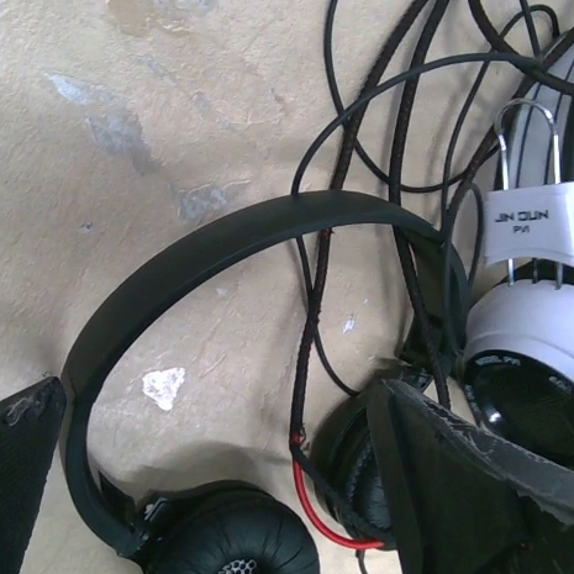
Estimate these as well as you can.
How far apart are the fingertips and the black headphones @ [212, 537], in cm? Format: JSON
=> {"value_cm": 7.5}
